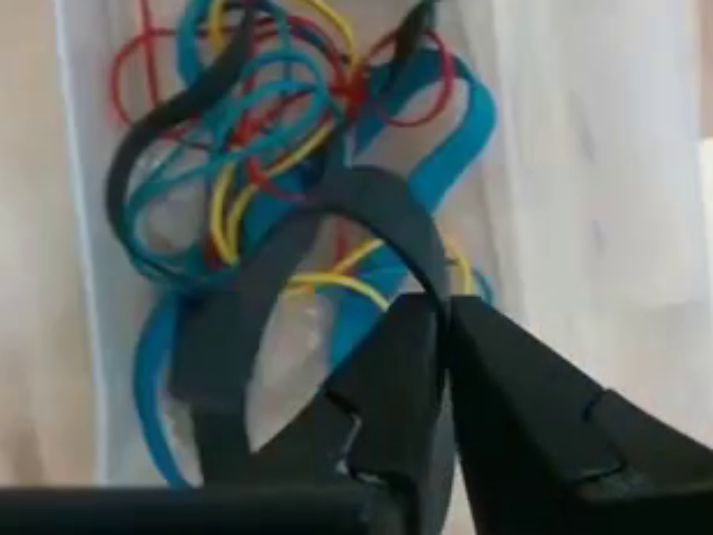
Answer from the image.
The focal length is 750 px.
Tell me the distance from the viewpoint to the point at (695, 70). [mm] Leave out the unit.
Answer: 253
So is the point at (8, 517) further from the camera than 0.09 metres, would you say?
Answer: no
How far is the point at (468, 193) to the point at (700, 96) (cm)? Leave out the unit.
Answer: 9.3
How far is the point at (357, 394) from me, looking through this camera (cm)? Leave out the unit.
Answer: 7.6
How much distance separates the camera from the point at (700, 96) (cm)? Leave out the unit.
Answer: 25.4
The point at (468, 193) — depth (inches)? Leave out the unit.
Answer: 9.4
